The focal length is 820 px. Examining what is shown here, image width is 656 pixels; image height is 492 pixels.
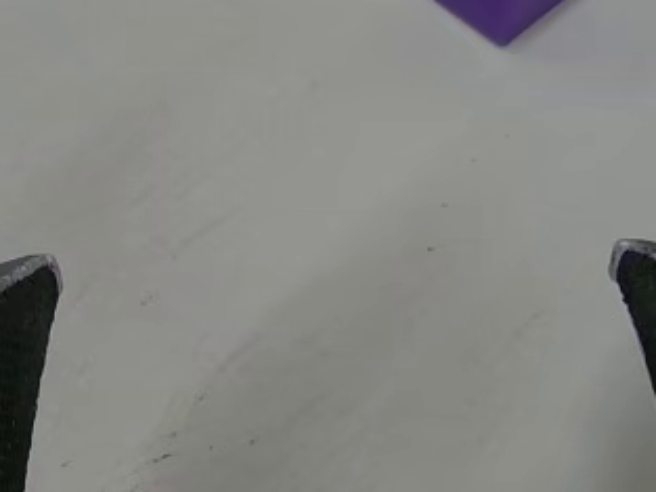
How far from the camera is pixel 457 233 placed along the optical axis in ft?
0.518

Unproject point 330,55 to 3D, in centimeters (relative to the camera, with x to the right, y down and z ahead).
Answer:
(0.0, -4.2, 18.0)

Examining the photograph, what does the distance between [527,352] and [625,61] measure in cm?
6.9

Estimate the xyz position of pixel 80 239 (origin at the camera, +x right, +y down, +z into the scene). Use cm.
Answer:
(-5.0, -0.1, 16.2)

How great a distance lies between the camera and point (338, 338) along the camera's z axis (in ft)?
0.492

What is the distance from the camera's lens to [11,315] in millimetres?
83

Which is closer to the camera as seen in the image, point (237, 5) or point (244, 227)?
point (244, 227)

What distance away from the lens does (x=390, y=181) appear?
16.4 cm

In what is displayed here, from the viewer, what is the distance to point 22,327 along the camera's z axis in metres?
0.086

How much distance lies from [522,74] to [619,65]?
1.9 centimetres

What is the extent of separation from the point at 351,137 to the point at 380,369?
5.0 centimetres

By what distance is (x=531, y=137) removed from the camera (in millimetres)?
167

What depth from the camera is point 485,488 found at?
13.5 cm

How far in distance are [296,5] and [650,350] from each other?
0.393ft

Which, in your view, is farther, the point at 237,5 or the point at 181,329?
the point at 237,5

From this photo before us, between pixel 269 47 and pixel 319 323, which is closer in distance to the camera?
pixel 319 323

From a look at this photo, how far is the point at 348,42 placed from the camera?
18.2cm

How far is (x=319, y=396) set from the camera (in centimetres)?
14.5

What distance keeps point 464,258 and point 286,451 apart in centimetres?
4.8

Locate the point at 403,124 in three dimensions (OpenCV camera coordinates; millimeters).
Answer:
(15, -25, 171)
